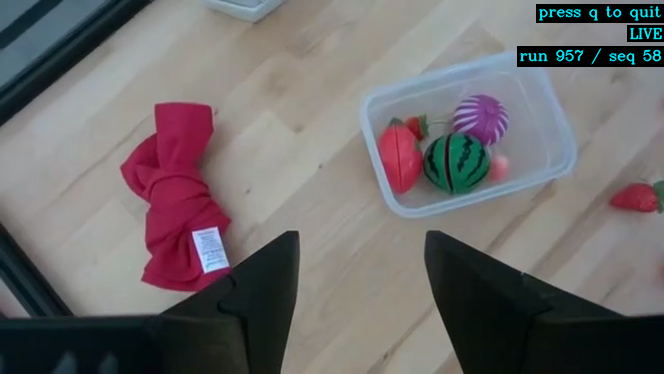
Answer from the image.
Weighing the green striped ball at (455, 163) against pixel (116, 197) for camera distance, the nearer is the green striped ball at (455, 163).
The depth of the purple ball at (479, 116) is 33.7 centimetres.
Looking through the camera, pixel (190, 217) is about 32.4 centimetres away.
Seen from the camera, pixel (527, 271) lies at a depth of 35.4 centimetres.
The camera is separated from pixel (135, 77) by 39.8 centimetres.
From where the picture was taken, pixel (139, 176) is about 34.1 centimetres away.
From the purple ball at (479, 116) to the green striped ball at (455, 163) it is 6.4 centimetres.
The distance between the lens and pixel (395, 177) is 33.3 centimetres.
